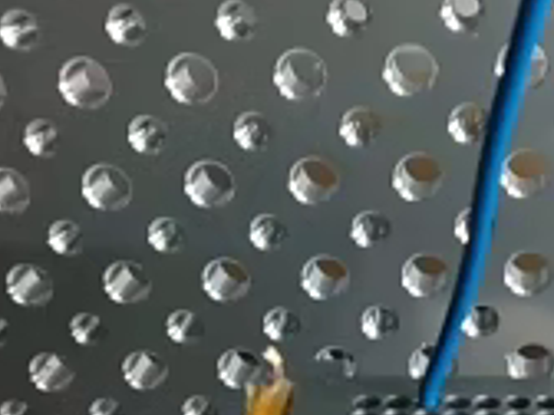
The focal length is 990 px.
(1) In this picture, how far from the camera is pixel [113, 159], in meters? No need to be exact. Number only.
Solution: 0.20
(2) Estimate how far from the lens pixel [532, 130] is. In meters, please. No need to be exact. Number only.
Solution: 0.18
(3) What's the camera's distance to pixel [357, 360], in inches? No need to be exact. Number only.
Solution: 8
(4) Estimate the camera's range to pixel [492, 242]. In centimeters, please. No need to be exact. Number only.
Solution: 19
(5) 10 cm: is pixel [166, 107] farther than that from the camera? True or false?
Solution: True
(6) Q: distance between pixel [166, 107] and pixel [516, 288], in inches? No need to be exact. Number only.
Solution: 3
